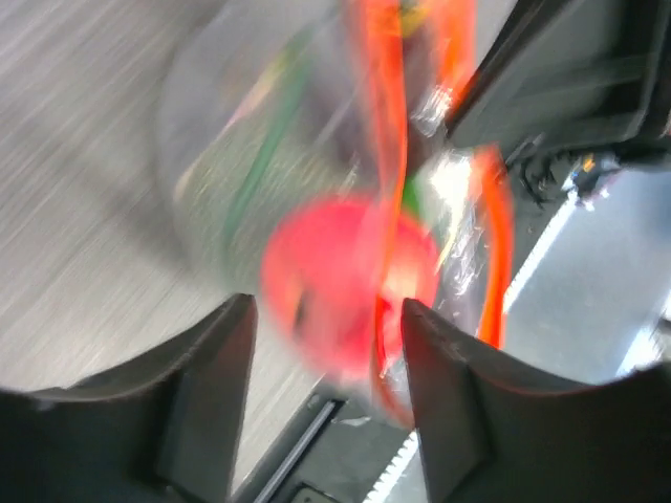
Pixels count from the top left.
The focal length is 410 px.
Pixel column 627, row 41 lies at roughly 16.2 cm from the camera.
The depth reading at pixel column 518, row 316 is 52.5 cm.
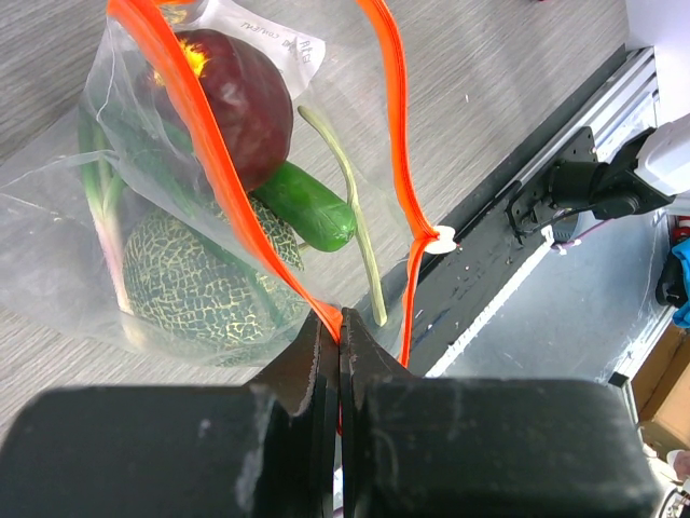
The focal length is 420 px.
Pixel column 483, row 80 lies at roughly 47.8 cm from the camera.
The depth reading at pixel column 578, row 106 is 59.9 cm.
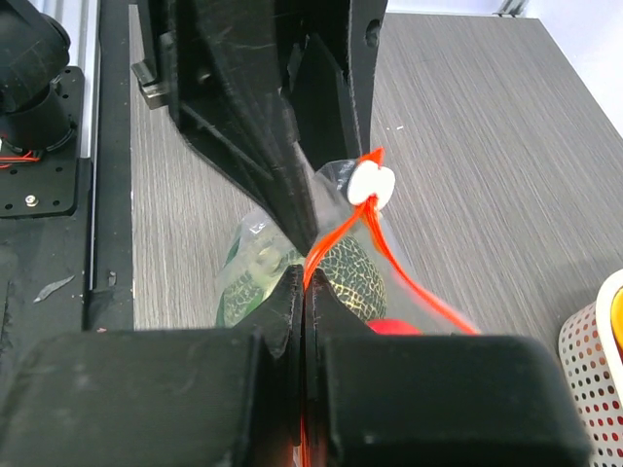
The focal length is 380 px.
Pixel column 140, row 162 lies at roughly 41.6 cm from the camera.
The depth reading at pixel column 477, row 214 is 46.4 cm.
